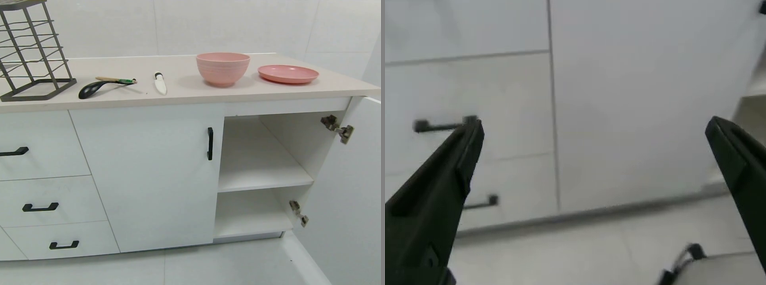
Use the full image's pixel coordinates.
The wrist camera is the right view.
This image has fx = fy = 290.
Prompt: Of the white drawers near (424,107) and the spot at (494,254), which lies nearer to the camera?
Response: white drawers near (424,107)

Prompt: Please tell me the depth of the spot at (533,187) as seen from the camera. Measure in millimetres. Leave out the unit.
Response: 666

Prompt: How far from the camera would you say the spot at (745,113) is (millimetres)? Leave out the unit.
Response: 1003

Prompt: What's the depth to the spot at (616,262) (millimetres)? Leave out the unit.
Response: 773

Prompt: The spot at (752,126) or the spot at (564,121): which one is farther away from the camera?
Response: spot at (752,126)

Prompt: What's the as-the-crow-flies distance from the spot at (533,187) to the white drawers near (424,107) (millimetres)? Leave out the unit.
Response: 284

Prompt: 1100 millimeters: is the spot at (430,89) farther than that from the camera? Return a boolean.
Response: false

